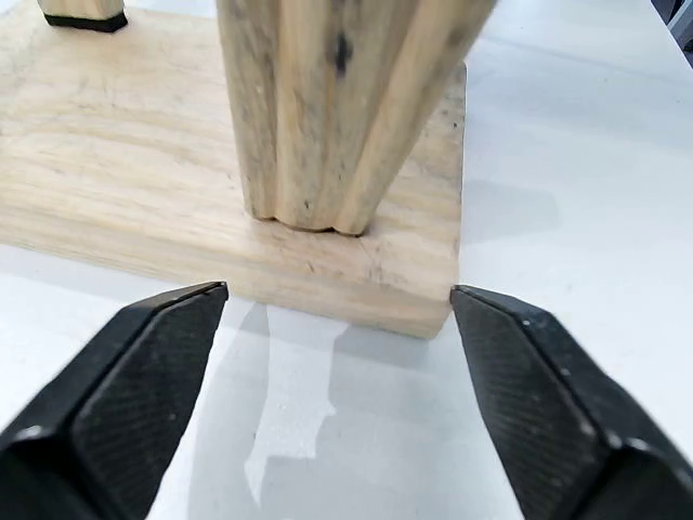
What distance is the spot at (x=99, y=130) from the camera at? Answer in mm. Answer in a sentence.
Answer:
That's 118 millimeters.
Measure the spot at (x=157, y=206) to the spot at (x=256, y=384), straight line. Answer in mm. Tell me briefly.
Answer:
Straight line: 68 millimeters.
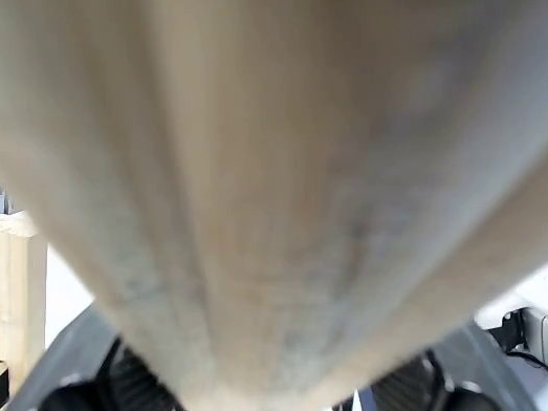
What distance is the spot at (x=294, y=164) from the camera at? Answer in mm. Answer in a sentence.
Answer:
That's 47 millimeters.
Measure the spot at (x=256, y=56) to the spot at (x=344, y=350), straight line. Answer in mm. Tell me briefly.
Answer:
Straight line: 52 millimeters.
